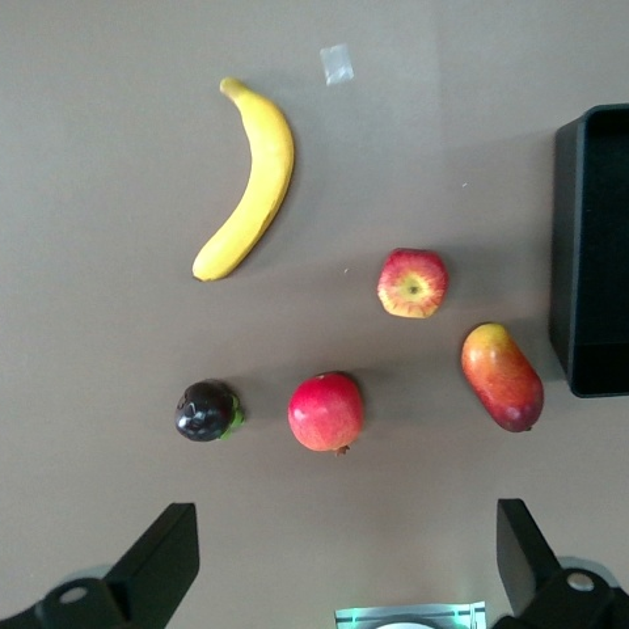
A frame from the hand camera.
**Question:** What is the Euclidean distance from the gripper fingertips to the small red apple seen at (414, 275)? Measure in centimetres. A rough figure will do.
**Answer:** About 31 cm.

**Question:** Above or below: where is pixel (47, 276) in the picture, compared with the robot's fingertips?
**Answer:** In the picture, pixel (47, 276) is above the robot's fingertips.

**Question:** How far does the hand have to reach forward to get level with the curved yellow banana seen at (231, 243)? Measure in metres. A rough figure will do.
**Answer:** About 0.32 m, forward only.

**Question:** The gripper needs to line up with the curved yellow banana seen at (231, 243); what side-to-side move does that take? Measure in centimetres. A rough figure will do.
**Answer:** 13 cm left.

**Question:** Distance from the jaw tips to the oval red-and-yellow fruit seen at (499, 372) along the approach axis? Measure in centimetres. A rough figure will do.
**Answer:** 33 cm or so.

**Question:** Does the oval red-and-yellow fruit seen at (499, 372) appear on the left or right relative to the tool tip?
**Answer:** Right.

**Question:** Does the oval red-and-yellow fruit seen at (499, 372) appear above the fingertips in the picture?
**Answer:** Yes.

